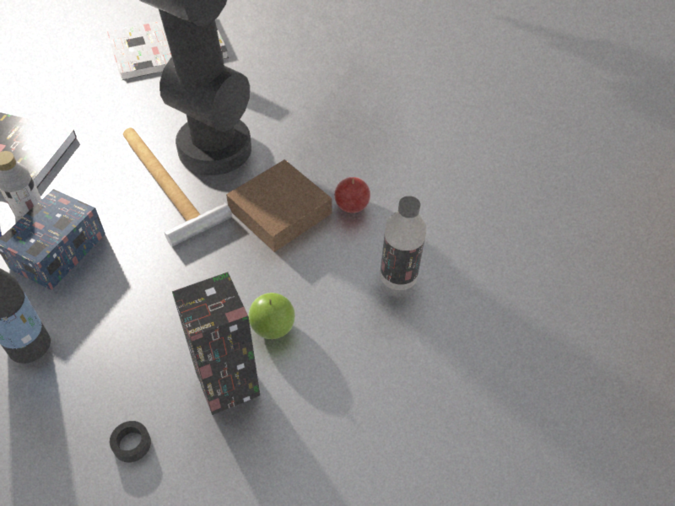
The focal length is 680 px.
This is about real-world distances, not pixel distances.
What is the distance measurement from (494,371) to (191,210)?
539 mm

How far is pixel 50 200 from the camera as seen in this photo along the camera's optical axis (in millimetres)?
1072

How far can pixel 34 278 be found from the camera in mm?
1045

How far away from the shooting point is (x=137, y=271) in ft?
3.517

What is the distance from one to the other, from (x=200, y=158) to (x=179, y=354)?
36.5 cm

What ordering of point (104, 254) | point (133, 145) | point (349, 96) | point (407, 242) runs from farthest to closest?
point (349, 96), point (133, 145), point (104, 254), point (407, 242)

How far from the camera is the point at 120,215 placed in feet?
3.746

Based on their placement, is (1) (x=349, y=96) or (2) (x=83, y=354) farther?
(1) (x=349, y=96)

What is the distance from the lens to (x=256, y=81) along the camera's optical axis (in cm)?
136.6

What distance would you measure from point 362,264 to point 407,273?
0.091 metres

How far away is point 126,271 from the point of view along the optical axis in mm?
1070

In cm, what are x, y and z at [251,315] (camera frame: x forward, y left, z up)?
(96.9, 12.1, -8.9)

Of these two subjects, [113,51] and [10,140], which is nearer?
[10,140]

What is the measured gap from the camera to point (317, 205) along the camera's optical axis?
111.2cm

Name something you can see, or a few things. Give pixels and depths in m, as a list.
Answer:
- bottle (17, 185): 1.066 m
- hammer (176, 195): 1.138 m

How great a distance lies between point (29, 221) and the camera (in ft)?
3.428

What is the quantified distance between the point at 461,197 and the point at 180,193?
47.8cm

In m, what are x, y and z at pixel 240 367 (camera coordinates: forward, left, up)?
(0.863, 0.123, -0.144)
